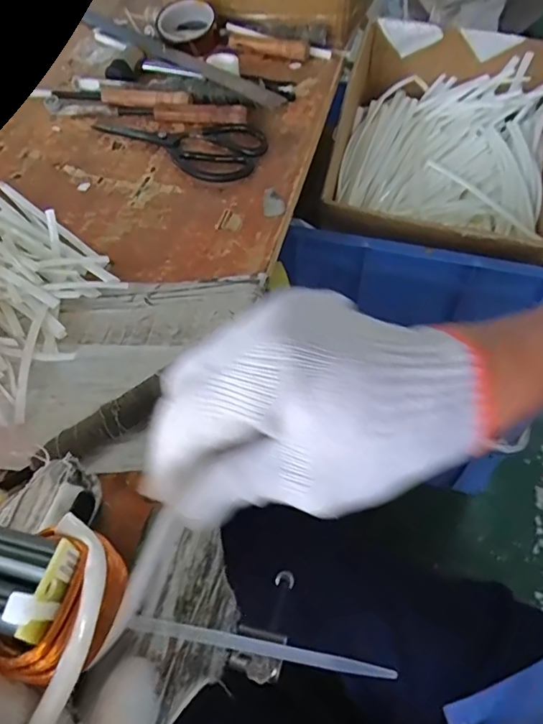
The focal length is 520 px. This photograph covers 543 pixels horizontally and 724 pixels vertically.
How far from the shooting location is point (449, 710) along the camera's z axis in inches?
16.06

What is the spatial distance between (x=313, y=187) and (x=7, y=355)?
0.466 m

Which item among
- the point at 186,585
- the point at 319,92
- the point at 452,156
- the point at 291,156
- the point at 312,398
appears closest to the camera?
the point at 312,398

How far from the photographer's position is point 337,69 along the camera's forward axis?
823 mm

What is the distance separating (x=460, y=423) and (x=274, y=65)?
816mm

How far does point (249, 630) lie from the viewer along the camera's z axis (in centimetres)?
26.9

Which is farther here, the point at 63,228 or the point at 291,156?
the point at 291,156

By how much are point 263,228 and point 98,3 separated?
788mm

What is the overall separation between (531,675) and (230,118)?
68.4 cm

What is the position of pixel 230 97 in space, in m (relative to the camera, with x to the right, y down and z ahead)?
(-0.057, -0.366, 0.714)

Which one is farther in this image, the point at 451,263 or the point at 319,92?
the point at 319,92

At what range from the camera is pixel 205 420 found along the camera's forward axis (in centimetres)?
19.4

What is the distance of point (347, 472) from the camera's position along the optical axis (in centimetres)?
19.7

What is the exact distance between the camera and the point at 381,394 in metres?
0.190

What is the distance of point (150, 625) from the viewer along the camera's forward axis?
21.6 centimetres

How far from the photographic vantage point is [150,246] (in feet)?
1.794

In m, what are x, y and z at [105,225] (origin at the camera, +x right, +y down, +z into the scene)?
(-0.185, -0.152, 0.575)

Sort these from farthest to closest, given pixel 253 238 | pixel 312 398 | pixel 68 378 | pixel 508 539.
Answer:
1. pixel 508 539
2. pixel 253 238
3. pixel 68 378
4. pixel 312 398

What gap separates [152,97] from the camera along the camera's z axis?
0.713 metres

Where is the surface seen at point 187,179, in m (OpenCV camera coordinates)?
(-0.102, -0.220, 0.622)

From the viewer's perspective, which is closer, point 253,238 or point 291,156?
point 253,238

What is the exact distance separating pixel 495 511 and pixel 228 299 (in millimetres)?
962

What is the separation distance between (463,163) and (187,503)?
89.1 centimetres
